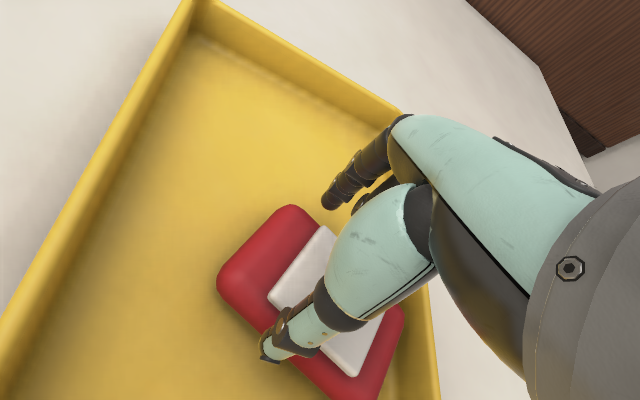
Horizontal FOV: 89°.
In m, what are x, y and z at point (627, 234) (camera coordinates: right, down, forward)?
(0.039, 0.004, 0.041)

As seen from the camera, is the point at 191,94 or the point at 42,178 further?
the point at 191,94

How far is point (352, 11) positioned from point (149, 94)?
14.76 inches

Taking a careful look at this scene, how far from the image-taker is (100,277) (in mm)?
161

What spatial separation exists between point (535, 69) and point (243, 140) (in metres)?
1.047

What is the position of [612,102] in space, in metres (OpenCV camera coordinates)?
(0.975, -0.325, 1.083)

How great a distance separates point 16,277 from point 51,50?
0.145m

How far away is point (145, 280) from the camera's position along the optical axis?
17.1cm

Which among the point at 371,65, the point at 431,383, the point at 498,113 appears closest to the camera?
the point at 431,383

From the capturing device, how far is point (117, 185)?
18.2 cm

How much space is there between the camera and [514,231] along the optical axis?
2.41 inches

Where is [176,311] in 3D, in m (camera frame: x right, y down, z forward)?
(-0.076, 0.059, 0.172)

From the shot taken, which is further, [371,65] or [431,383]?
[371,65]

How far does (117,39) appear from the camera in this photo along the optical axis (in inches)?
9.30

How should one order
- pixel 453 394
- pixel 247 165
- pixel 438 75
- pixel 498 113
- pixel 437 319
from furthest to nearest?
pixel 498 113 > pixel 438 75 > pixel 437 319 > pixel 453 394 > pixel 247 165

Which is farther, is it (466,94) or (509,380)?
(466,94)

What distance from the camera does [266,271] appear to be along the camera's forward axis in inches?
7.05

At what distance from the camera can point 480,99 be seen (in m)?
0.593

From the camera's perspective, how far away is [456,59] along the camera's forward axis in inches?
24.28

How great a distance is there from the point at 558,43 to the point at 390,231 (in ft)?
3.833

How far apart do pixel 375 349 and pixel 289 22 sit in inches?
13.52

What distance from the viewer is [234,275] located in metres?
0.171

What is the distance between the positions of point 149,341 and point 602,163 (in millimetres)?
1690
